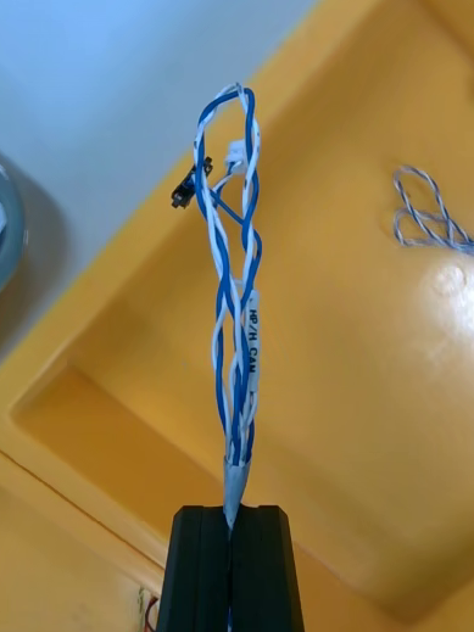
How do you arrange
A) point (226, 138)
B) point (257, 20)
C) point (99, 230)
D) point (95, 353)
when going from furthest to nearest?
point (95, 353) > point (99, 230) > point (257, 20) > point (226, 138)

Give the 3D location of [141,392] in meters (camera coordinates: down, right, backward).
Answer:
(0.045, -0.057, -0.290)

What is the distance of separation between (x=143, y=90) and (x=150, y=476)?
205mm

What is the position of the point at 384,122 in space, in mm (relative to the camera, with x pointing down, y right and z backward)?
(-99, 76, -241)

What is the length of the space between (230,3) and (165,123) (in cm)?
6.6

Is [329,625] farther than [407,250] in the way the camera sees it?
Yes

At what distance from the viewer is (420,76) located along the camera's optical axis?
234mm

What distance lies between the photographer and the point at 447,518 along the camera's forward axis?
319 mm

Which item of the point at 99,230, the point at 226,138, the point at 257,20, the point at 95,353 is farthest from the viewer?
the point at 95,353

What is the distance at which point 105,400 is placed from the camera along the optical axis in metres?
0.285

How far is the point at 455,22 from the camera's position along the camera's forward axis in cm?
22.1

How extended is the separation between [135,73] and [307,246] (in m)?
0.126

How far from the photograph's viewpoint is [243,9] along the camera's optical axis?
0.225 meters

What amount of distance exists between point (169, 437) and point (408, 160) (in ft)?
0.690

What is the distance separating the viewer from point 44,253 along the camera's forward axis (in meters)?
0.266

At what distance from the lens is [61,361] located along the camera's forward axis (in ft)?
0.734

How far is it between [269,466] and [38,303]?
171 mm

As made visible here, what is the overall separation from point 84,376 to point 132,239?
4.85 inches

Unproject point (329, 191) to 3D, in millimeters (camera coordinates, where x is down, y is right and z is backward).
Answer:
(-66, 49, -252)

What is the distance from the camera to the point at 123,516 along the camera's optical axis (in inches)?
9.40

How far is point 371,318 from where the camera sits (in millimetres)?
274

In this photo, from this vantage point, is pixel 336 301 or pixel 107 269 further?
pixel 336 301

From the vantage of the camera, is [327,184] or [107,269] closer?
[107,269]
